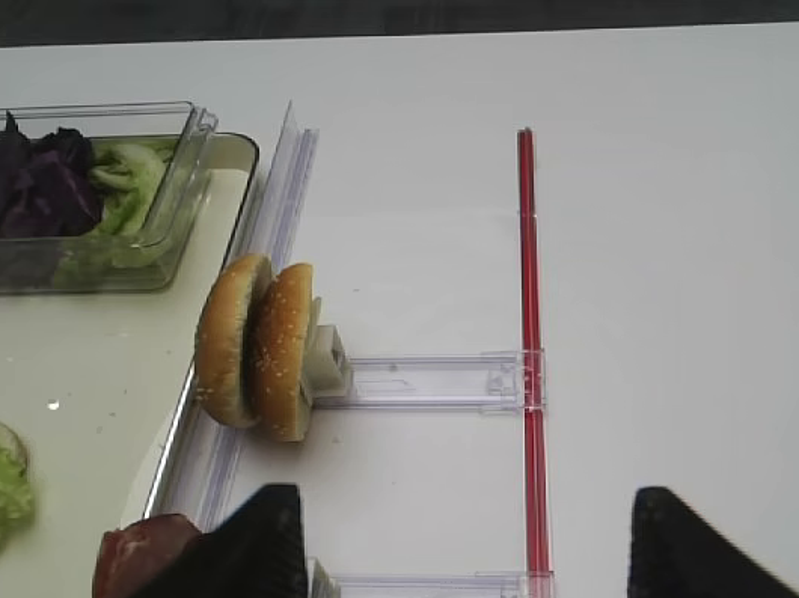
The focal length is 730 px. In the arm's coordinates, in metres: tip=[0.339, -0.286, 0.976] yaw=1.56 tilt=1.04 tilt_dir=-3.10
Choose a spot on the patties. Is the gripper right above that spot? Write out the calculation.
Patties: pixel (134, 559)
Where the gripper would land: below the picture
Error right in the picture: about -0.149 m
Error up in the picture: about 0.066 m
Picture right, in the arm's axes = (cos(yaw), sin(yaw)) = (cos(1.56), sin(1.56)) = (0.011, 1.000)
Picture up, in the arm's axes = (-sin(yaw), cos(yaw)) = (-1.000, 0.011)
Move = error right * picture right + error up * picture up = -0.149 * (0.011, 1.000) + 0.066 * (-1.000, 0.011) = (-0.068, -0.148) m
New position = tip + move = (0.339, -0.286) + (-0.068, -0.148) = (0.271, -0.434) m
Distance to move = sqrt((-0.068)^2 + (-0.148)^2) = 0.163 m
Lined up (within 0.02 m)? 0.163 >= 0.02, so no
